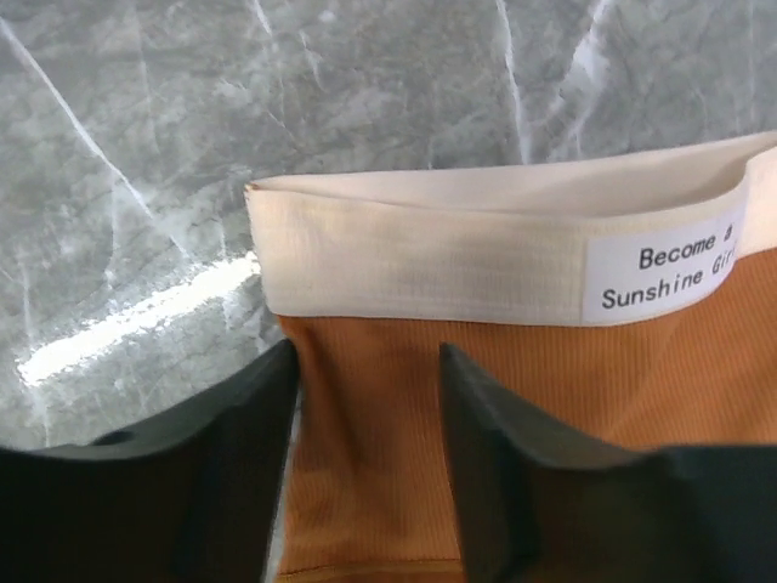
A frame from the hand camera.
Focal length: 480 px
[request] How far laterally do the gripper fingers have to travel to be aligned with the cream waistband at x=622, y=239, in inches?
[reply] Approximately 3 inches to the right.
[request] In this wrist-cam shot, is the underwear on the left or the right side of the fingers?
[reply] From what I can see, right.
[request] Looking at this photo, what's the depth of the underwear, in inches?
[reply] The camera is 6 inches from the underwear.
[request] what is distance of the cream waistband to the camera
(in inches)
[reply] I'd estimate 5 inches.
